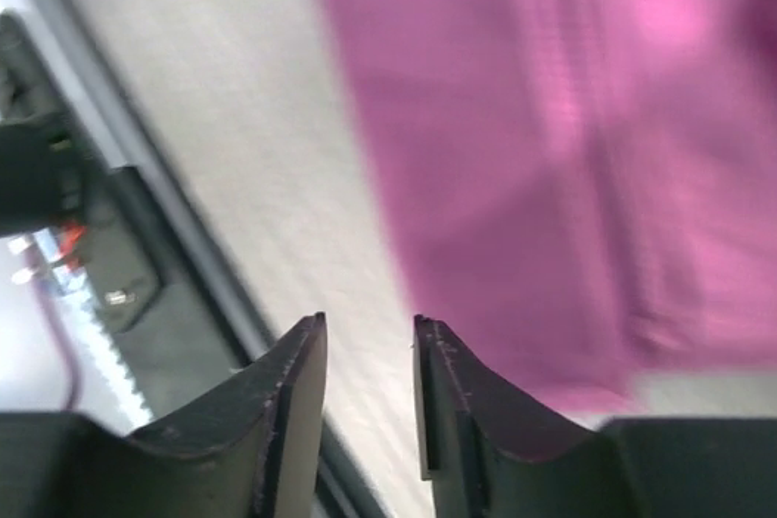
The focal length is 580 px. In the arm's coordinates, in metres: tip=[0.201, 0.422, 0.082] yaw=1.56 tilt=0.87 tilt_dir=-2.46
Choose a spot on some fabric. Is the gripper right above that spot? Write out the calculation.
Fabric: at (603, 92)
Spot straight below the gripper: (482, 278)
Gap right in the picture: about 0.035 m
Gap up in the picture: about 0.061 m
Picture right, in the arm's axes = (cos(yaw), sin(yaw)) = (cos(1.56), sin(1.56)) = (0.011, 1.000)
Picture up, in the arm's axes = (-sin(yaw), cos(yaw)) = (-1.000, 0.011)
Move = gap right * picture right + gap up * picture up = 0.035 * (0.011, 1.000) + 0.061 * (-1.000, 0.011) = (-0.061, 0.036) m
Goal = tip + move = (0.201, 0.422) + (-0.061, 0.036) = (0.140, 0.458) m
Distance to move = sqrt((-0.061)^2 + 0.036^2) = 0.071 m
Lined up (within 0.02 m)? 0.071 >= 0.02, so no
